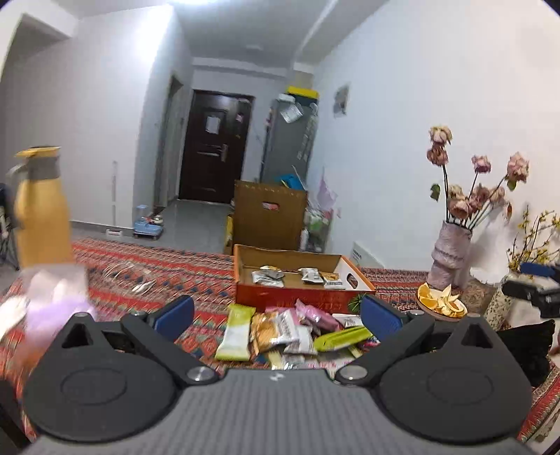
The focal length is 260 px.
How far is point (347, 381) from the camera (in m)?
0.06
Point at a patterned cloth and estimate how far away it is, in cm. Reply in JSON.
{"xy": [117, 267], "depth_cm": 58.9}
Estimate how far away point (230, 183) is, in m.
4.81
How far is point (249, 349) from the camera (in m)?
0.43
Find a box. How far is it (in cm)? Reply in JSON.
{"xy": [269, 212], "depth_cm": 138.7}
